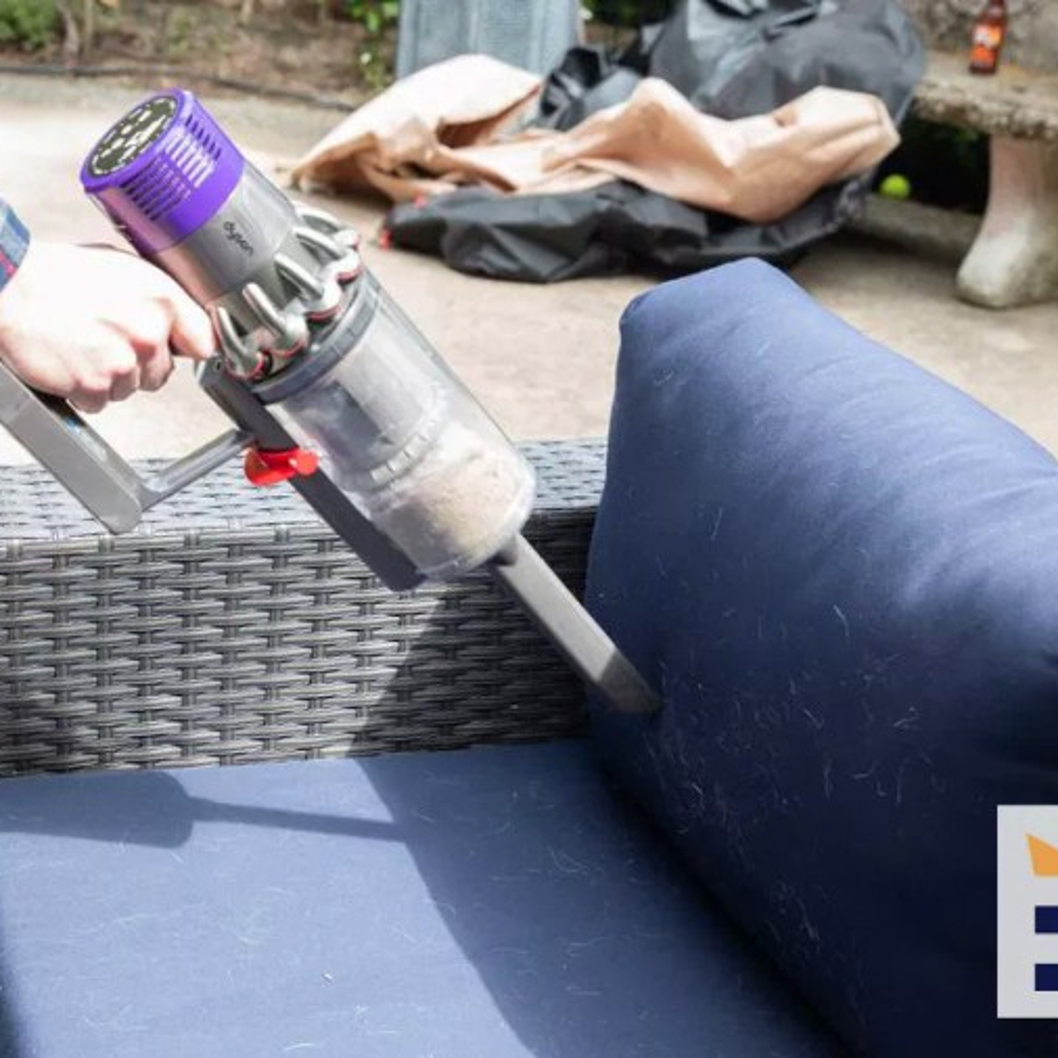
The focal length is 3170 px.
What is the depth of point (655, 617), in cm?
230.4
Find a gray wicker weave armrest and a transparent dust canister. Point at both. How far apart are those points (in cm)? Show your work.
Gray wicker weave armrest: at (226, 630), depth ≈ 245.3 cm
Transparent dust canister: at (404, 440), depth ≈ 212.7 cm
Gap in the image plane ≈ 18.5 cm
Depth gap = 245.3 - 212.7 = 32.6 cm
Total distance = √(gap in the image plane² + depth gap²) = √(18.5² + 32.6²) = 37.5 cm
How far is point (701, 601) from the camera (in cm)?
223.9
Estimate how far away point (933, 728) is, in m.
1.979
